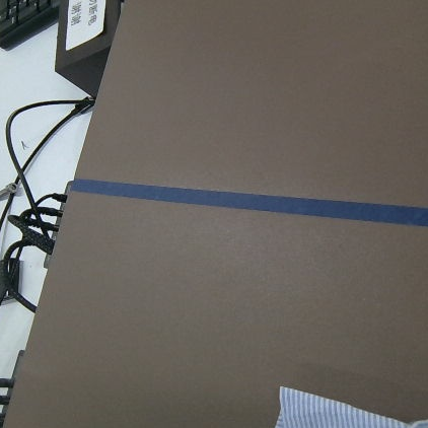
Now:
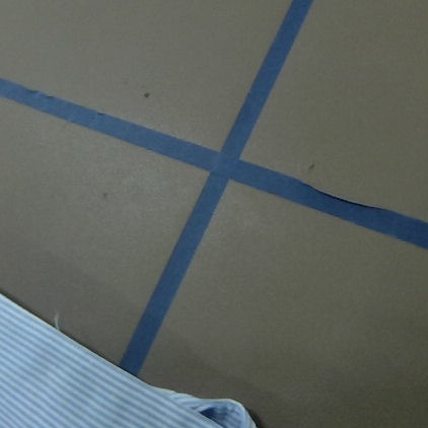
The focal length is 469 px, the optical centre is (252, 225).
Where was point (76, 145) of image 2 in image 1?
out of view
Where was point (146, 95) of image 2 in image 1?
out of view
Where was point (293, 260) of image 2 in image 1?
out of view
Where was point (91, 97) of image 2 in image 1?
out of view
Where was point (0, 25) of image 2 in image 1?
[360, 149]
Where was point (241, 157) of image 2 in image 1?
out of view
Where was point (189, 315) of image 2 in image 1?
out of view
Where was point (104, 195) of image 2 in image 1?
out of view
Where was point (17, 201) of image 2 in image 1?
out of view
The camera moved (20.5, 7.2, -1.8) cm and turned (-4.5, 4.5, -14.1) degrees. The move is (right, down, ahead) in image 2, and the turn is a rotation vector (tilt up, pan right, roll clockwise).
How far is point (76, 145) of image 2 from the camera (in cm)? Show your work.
In image 1: out of view, so can't triangulate
Depth by eye ~ 24.0 cm
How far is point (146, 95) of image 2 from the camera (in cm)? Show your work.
In image 1: out of view, so can't triangulate
Depth by eye ~ 23.6 cm
